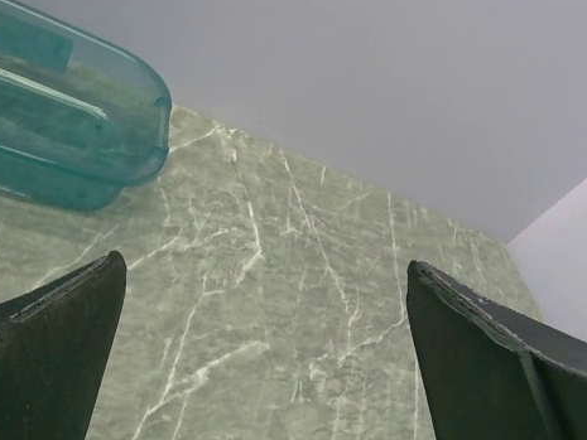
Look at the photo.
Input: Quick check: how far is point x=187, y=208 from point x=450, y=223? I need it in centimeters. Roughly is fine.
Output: My estimate is 59 cm.
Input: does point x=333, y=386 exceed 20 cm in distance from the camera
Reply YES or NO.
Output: YES
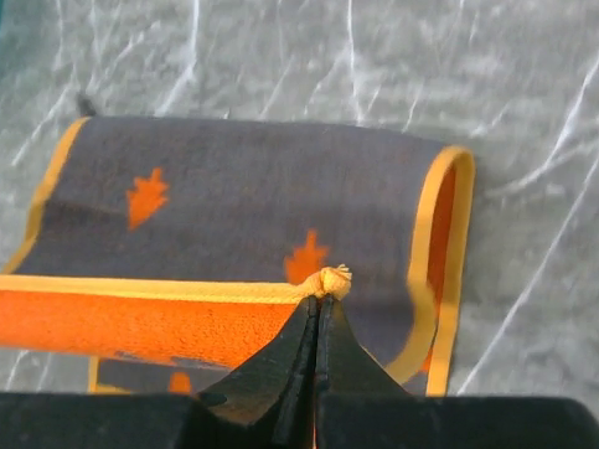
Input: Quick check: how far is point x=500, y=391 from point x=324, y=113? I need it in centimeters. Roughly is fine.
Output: My estimate is 18 cm.
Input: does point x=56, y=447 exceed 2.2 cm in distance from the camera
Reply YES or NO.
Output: YES
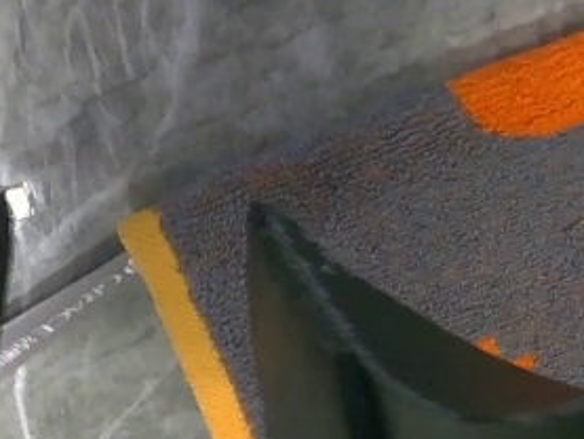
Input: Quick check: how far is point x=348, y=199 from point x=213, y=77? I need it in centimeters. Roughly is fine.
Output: My estimate is 4 cm.
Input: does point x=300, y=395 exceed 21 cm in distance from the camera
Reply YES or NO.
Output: NO
